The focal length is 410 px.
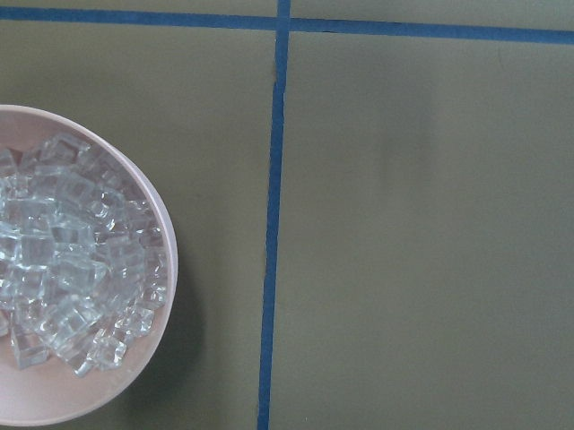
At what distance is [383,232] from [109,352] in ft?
0.751

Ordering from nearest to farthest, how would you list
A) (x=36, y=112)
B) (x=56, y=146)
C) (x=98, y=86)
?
1. (x=36, y=112)
2. (x=56, y=146)
3. (x=98, y=86)

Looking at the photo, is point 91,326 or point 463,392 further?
point 463,392

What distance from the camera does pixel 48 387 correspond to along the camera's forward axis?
0.299m

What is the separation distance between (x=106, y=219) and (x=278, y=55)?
18.1 cm

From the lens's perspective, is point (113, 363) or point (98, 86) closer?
point (113, 363)

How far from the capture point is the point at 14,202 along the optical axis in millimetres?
291

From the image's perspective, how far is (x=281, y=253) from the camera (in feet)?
1.135

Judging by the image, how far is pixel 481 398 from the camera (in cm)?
35.4

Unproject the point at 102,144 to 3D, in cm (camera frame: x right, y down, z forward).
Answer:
(-11.0, -4.1, 24.6)

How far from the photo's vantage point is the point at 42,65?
0.336m

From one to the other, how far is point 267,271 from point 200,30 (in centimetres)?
20.3

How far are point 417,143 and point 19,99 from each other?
1.073 ft

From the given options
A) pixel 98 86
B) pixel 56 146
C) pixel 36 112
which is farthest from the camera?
pixel 98 86

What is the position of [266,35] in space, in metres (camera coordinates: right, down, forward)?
(-0.017, -0.142, 0.329)

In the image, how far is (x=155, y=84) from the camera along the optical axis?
1.098 ft

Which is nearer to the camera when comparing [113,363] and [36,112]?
[36,112]

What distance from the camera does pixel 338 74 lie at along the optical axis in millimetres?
331

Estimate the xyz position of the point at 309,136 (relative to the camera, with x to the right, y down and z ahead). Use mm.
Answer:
(18, -63, 336)

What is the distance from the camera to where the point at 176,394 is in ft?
1.178

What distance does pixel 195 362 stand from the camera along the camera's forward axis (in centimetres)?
35.6

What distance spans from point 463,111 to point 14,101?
0.365 meters

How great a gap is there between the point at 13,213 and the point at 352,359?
28.5 cm
